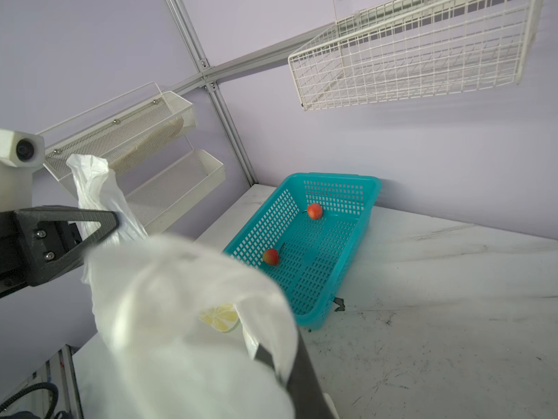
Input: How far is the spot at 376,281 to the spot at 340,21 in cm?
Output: ~45.4 cm
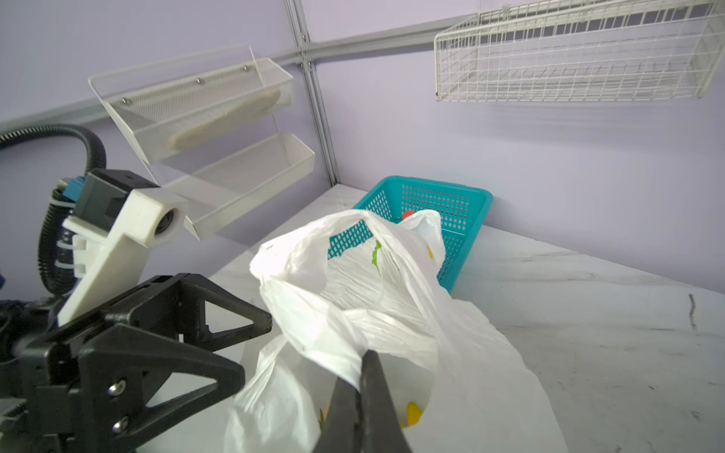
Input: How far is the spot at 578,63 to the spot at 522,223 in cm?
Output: ~30.4 cm
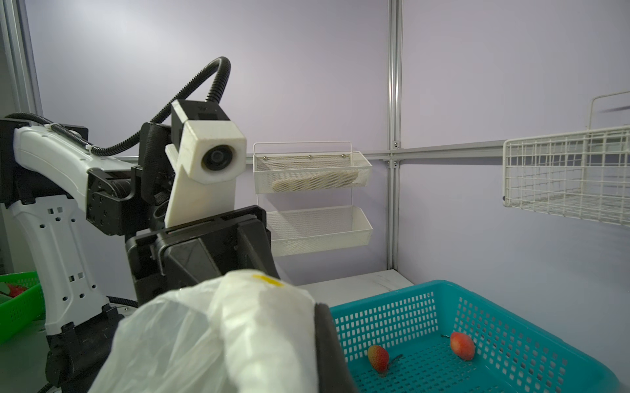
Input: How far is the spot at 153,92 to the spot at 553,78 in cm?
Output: ~87.9 cm
